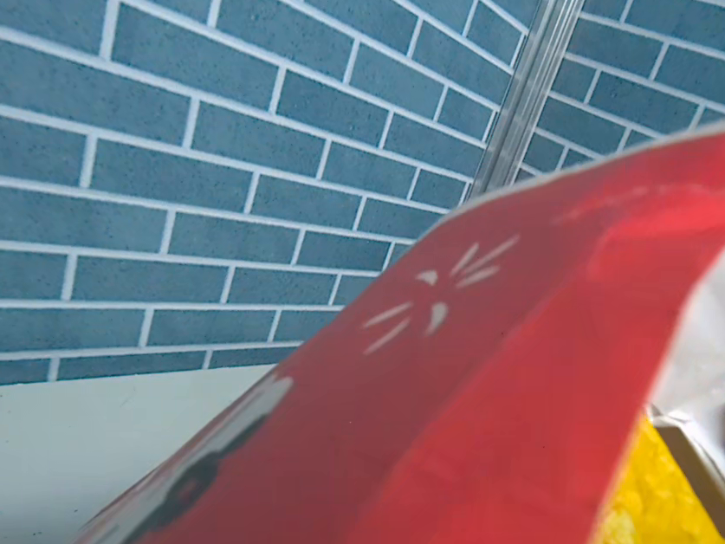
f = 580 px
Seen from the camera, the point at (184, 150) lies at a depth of 19 in.
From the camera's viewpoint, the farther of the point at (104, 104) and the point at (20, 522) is the point at (104, 104).
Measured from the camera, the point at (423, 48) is 23 in away.
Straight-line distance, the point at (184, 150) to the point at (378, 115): 7 in.
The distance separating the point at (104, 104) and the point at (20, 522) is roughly 10 in.
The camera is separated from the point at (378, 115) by 23 in.
